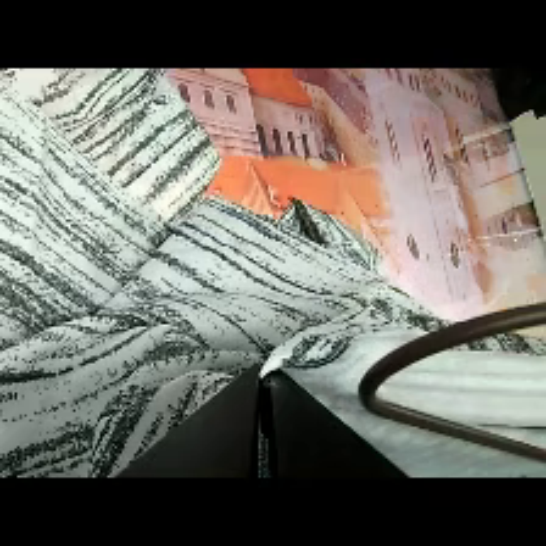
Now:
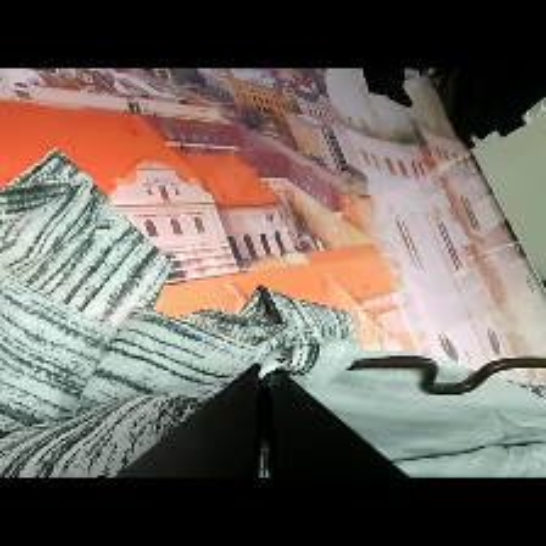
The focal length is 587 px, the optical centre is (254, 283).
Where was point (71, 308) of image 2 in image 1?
[114, 181]
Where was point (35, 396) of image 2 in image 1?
[70, 264]
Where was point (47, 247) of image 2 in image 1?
[99, 108]
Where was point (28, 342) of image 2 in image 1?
[66, 206]
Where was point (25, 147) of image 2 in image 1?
out of view
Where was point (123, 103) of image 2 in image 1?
out of view
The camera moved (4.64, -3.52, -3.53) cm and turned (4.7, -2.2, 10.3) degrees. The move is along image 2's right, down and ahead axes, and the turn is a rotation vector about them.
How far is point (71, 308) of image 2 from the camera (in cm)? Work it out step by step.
In image 1: (114, 181)
Lens distortion: small
Without the rotation = (114, 181) rotated by (-4.7, 2.2, -10.3) degrees = (127, 255)
Shift in x = 127 - 71 = 56 px
Pixels from centre = 127 - 254 = -127 px
Depth = (focal length · move right - pixels from centre · move ahead) / shift = (587 · 4.64 - (-127) · (-3.53)) / 56 = (2723.68 - 448.31) / 56 = 2275.37 / 56 = 40.6 cm
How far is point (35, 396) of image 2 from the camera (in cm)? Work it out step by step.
In image 1: (70, 264)
Lens distortion: small
Without the rotation = (70, 264) rotated by (-4.7, 2.2, -10.3) degrees = (98, 343)
Shift in x = 98 - 35 = 63 px
Pixels from centre = 98 - 254 = -156 px
Depth = (focal length · move right - pixels from centre · move ahead) / shift = (587 · 4.64 - (-156) · (-3.53)) / 63 = (2723.68 - 550.68) / 63 = 2173 / 63 = 34.5 cm
